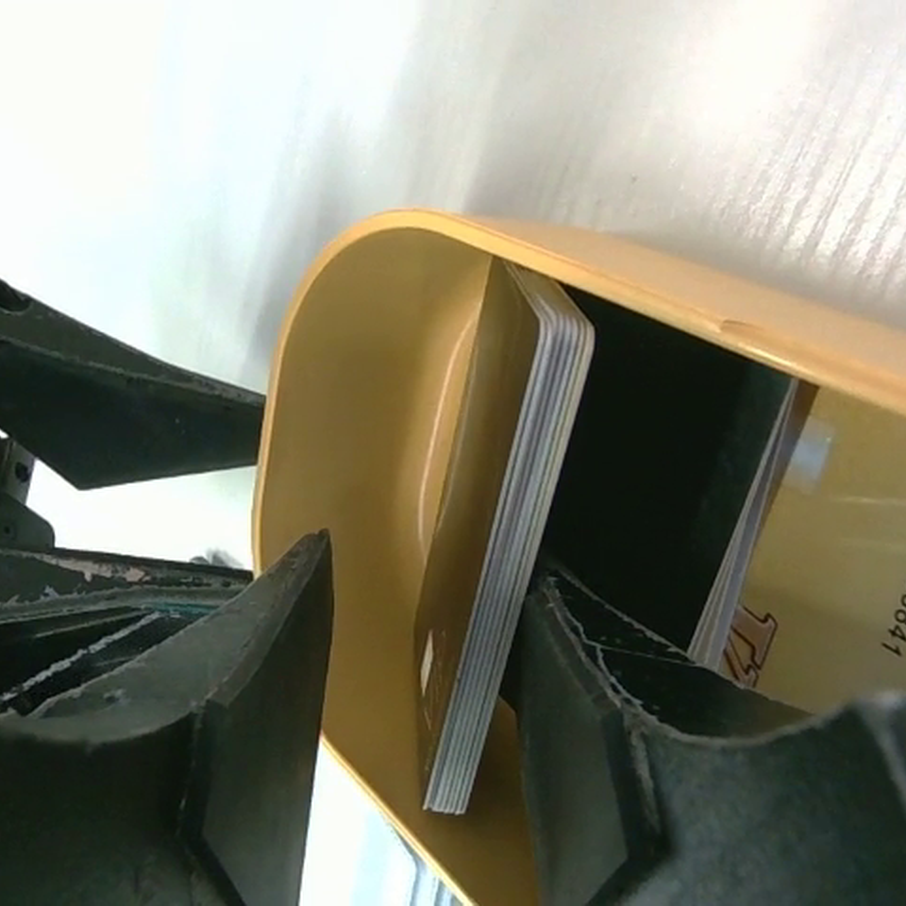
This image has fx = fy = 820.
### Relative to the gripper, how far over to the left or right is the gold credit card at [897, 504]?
It comes to 6.0 centimeters right.

